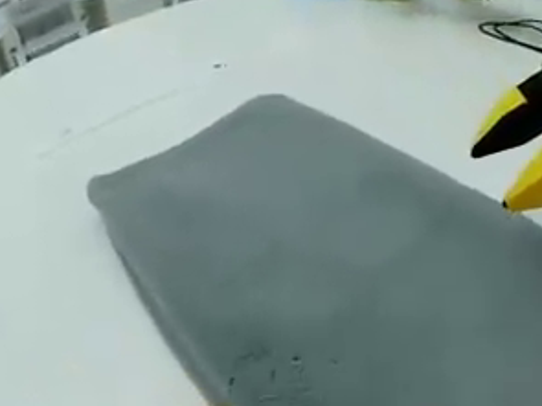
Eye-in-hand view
- depth check: pixel 489,281 beyond pixel 37,30?
- No.
- What's the range from the camera to pixel 74,125, in centimeters?
- Approximately 40.8 centimetres.
- Compute the depth of pixel 329,254 in camera coordinates. (Unit: centimeters)
- Approximately 20.3 centimetres.
- If I'm looking through this camera, how far away is pixel 362,120, in centimeters?
- Approximately 33.4 centimetres.
- How far off is pixel 144,197 from whoever took this picture, in centimeters?
- Approximately 25.8 centimetres.
- Camera-to-pixel 434,344 range, in centimeters?
- Approximately 15.1 centimetres.
